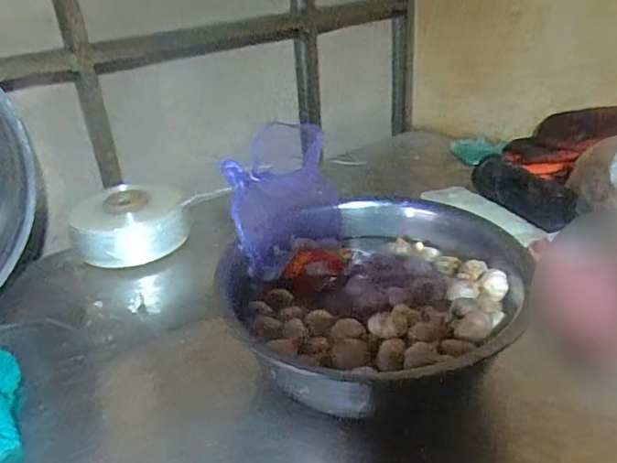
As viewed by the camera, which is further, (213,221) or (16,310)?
(213,221)

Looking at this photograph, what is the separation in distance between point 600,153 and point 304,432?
0.83 m

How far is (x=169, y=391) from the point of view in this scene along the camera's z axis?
0.81 metres

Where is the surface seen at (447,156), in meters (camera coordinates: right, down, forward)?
(0.394, -0.215, 1.484)

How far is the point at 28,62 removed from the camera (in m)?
1.05

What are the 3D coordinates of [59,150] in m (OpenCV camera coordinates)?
(-0.542, -0.177, 1.138)

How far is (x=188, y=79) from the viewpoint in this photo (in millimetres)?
1176

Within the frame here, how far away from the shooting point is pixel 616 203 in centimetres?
100.8

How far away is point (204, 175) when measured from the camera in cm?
146.4

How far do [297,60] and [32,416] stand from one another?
3.475 ft

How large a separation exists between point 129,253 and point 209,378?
38.0 centimetres

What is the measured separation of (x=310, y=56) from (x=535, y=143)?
0.64m

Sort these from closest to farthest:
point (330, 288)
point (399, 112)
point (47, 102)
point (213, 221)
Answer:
point (330, 288)
point (47, 102)
point (213, 221)
point (399, 112)

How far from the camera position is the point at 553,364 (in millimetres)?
814

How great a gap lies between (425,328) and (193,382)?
1.226 ft

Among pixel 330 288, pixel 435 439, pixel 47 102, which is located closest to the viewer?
pixel 435 439

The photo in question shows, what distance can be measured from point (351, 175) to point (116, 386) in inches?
36.11

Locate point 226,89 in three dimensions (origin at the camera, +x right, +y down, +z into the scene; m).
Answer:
(-0.192, -0.334, 1.225)

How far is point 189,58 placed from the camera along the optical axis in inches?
43.74

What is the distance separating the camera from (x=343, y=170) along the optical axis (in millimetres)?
1513

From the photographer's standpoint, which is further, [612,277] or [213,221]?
[213,221]

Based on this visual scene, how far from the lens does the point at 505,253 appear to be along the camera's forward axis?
2.636 feet

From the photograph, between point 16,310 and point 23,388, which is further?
point 16,310
